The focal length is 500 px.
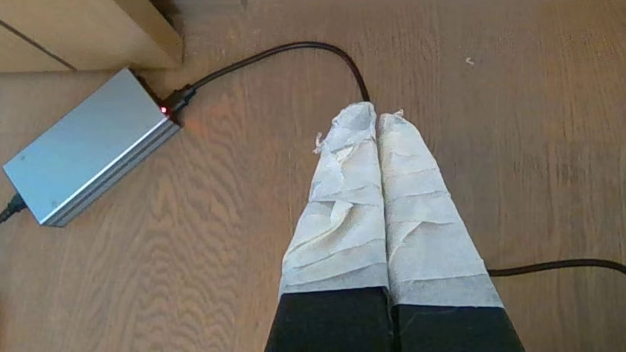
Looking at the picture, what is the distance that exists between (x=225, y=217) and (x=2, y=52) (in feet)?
1.217

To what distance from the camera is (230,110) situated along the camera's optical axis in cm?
72.7

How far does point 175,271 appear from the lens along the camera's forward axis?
0.696m

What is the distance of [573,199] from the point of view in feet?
2.160

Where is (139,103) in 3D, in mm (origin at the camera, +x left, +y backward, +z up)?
(235, -678, 98)

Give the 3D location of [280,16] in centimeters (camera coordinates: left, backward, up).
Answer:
(4.9, -74.5, 24.1)

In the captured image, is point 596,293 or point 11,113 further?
point 11,113

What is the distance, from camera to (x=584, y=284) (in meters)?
0.640

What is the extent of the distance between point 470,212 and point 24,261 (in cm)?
62.3

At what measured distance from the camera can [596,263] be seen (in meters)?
0.642

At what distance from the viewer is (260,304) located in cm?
67.7

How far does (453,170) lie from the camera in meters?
0.679

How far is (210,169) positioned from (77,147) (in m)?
0.177

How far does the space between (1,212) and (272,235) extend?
1.313 ft

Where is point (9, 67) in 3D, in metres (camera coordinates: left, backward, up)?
(0.443, -0.728, 0.158)

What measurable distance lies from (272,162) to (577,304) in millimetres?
438

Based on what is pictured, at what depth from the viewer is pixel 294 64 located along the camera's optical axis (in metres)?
0.729

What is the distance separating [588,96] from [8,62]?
0.815 meters

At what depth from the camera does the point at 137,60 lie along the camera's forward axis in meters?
0.698
